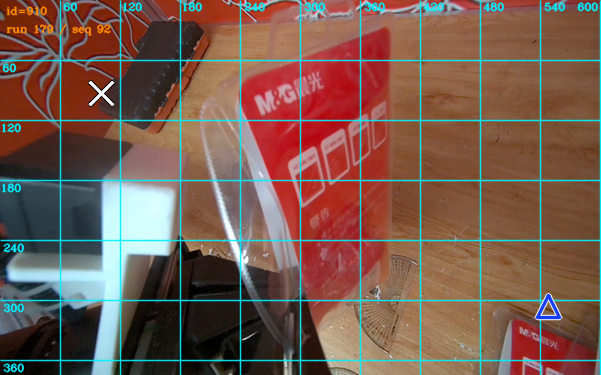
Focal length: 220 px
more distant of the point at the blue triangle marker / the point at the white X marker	the point at the white X marker
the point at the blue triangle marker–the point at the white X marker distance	939 millimeters
